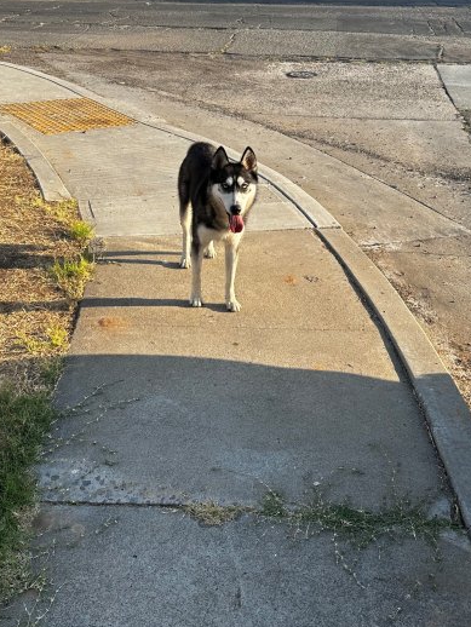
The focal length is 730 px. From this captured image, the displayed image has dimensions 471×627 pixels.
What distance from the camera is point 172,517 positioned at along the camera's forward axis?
10.7ft

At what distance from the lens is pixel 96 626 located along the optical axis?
2.74 metres

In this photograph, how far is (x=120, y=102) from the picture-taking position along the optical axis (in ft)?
33.4

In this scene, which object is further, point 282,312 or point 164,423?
point 282,312

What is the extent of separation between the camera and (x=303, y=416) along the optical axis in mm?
3935

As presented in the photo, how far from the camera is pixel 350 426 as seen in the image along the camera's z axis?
3.87 m

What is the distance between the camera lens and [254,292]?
17.3 feet

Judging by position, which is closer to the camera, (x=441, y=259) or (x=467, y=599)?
(x=467, y=599)

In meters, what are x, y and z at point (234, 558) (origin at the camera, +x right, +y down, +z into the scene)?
(-0.01, 1.02, 3.04)

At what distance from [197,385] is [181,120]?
246 inches

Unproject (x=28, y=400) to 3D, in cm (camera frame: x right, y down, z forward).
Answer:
(-111, 46, 390)

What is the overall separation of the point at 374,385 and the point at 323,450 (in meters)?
0.72

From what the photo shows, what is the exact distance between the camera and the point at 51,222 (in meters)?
6.21

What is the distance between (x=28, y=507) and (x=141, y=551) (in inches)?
22.5

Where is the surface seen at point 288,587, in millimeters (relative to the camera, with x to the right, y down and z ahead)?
(213, 1097, 2921)

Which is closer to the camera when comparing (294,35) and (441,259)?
(441,259)

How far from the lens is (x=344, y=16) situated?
1737 cm

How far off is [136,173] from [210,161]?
2.56 metres

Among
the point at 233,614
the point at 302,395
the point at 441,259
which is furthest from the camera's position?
the point at 441,259

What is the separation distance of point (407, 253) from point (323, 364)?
2.18m

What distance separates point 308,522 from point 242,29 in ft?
46.3

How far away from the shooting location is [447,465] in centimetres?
358

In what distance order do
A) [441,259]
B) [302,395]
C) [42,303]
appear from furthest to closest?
[441,259] > [42,303] > [302,395]
